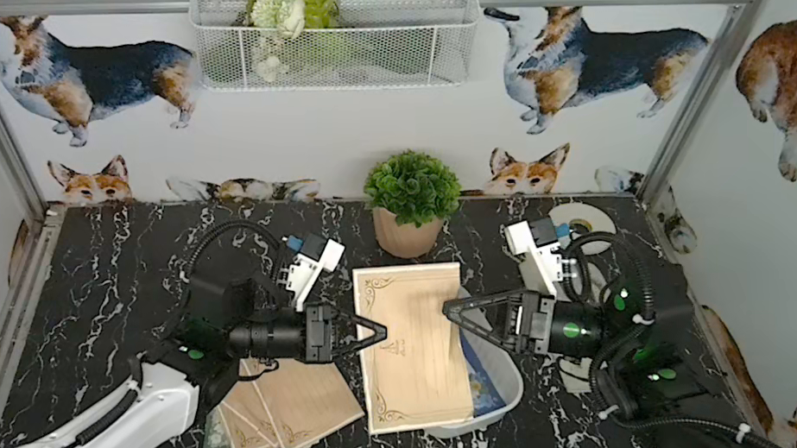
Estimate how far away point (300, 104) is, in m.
1.118
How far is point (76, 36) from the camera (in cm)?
100.9
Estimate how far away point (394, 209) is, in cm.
103.1
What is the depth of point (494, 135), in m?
1.164
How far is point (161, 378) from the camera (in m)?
0.600
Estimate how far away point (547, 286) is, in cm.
66.6
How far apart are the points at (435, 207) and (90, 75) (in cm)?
60.3
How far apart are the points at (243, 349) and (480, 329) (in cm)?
24.8
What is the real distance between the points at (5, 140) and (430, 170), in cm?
72.6
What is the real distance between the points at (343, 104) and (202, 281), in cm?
58.3
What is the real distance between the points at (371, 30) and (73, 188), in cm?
68.9
